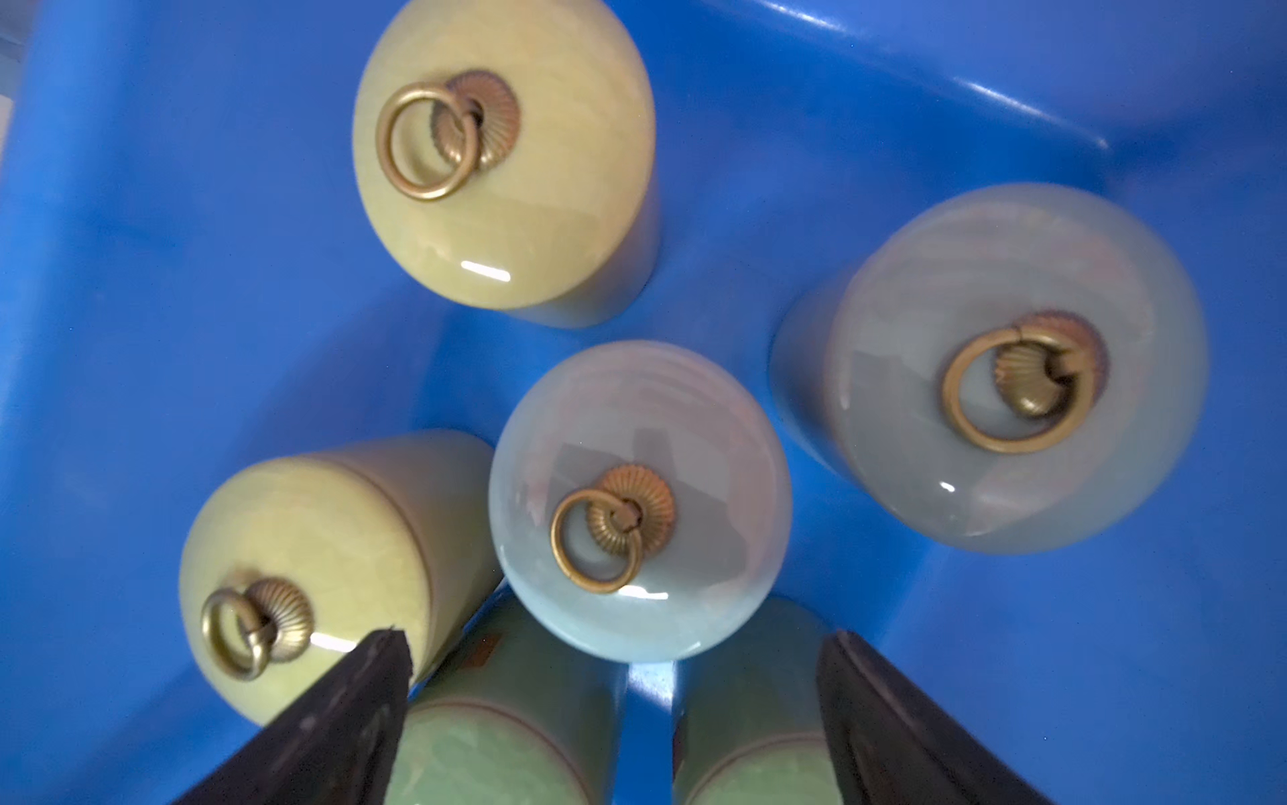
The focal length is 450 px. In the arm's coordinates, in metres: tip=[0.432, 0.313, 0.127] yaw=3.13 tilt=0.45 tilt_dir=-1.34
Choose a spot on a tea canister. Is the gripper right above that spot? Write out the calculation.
Tea canister: at (503, 115)
Spot straight below the gripper: (635, 613)
Error right in the image ≈ -0.033 m
Error up in the image ≈ 0.117 m
Image right, in the arm's axes = (cos(yaw), sin(yaw)) = (cos(3.13), sin(3.13)) = (-1.000, 0.012)
Image up, in the arm's axes = (-sin(yaw), cos(yaw)) = (-0.012, -1.000)
Move = error right × image right + error up × image up = -0.033 × (-1.000, 0.012) + 0.117 × (-0.012, -1.000) = (0.032, -0.117) m
New position = tip + move = (0.432, 0.313) + (0.032, -0.117) = (0.464, 0.196) m
Distance to move = √(0.032² + (-0.117)²) = 0.121 m
Lined up (within 0.02 m)? 0.121 ≥ 0.02, so no
